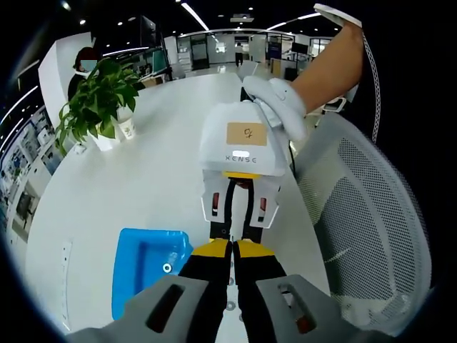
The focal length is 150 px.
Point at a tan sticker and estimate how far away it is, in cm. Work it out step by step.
Location: (241, 133)
Edges: (227, 133), (266, 134)
Size in the image = √((266 − 227)² + (134 − 133)²) = 39 px
Real size ≈ 2.5 cm
Distance from the camera = focal length × real size ÷ size in the image = 150 × 2.5 ÷ 39 = 9.6 cm
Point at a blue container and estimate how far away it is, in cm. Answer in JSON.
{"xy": [143, 251], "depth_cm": 20.7}
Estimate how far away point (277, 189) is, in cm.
15.4
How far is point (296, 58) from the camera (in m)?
3.54
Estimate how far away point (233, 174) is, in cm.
10.2
